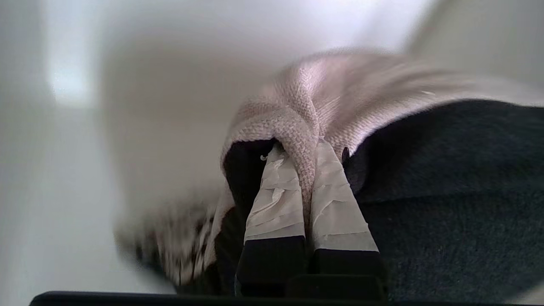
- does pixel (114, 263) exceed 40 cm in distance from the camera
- no
